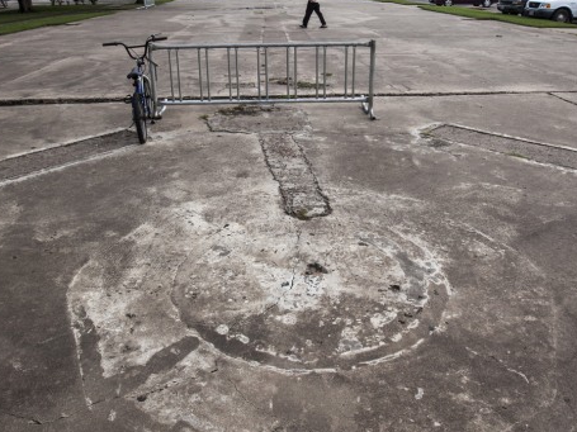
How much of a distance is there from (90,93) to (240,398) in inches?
292

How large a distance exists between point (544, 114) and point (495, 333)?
5677 millimetres

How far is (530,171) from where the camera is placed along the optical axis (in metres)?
5.68

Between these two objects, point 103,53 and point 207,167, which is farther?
point 103,53

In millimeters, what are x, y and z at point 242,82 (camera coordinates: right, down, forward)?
(-832, -2398, 9586)

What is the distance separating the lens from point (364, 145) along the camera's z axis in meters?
6.37

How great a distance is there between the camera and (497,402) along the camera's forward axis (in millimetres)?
2690

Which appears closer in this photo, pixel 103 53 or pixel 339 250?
pixel 339 250

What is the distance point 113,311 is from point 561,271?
9.68 ft

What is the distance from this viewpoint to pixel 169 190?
4961 millimetres

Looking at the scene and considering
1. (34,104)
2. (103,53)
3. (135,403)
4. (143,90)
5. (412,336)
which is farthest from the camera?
(103,53)

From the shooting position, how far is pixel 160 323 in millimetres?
3123

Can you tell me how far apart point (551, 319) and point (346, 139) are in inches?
144

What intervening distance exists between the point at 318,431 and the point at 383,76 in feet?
29.2

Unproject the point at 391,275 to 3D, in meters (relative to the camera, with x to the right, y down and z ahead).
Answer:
(0.67, 0.39, 3.67)

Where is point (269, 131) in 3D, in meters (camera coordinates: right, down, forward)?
(-0.25, -1.08, 6.79)

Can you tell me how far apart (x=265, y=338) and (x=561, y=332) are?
5.40ft

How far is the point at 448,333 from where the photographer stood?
3135 mm

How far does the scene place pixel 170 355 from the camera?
2.88 meters

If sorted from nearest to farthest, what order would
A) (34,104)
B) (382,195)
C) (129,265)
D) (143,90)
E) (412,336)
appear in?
1. (412,336)
2. (129,265)
3. (382,195)
4. (143,90)
5. (34,104)

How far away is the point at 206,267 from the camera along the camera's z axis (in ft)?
12.2

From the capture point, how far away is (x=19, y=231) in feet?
13.6

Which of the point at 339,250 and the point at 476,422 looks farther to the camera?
the point at 339,250
